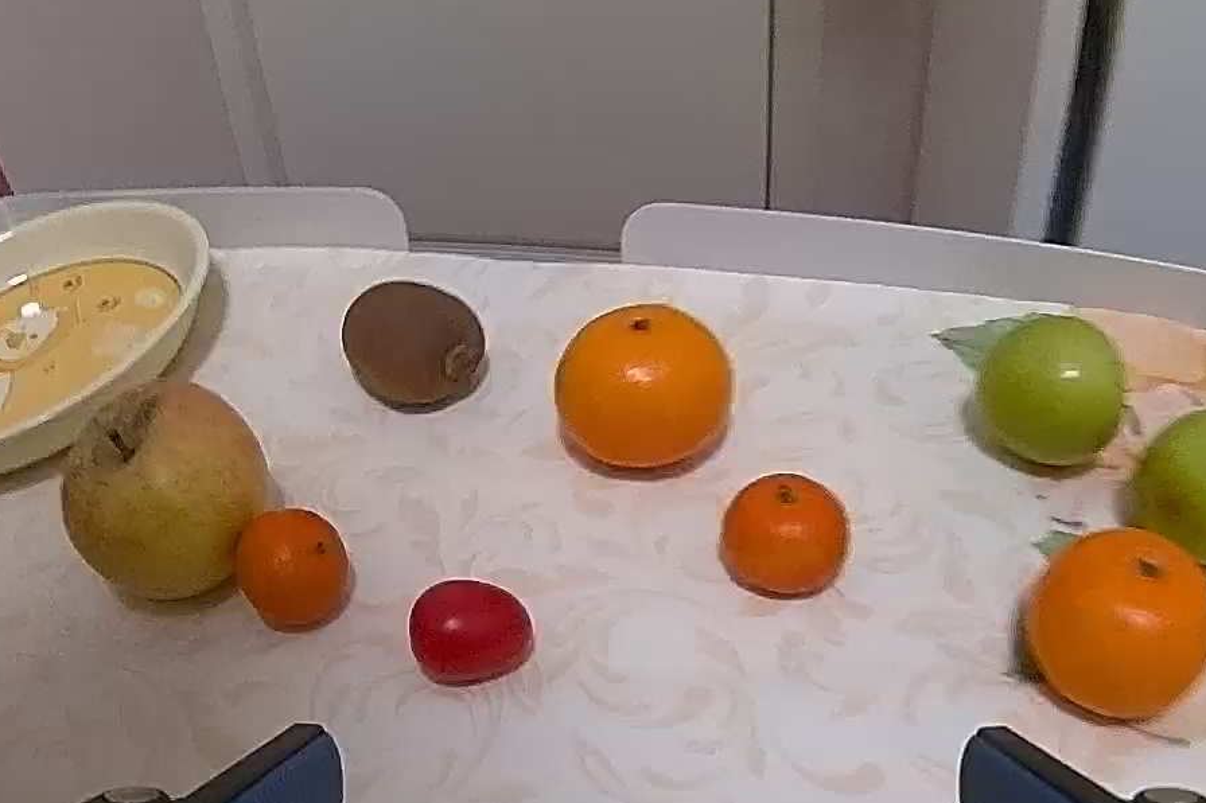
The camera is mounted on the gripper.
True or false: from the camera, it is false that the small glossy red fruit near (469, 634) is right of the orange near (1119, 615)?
True.

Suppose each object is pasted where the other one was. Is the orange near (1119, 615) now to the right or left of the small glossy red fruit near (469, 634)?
Left.

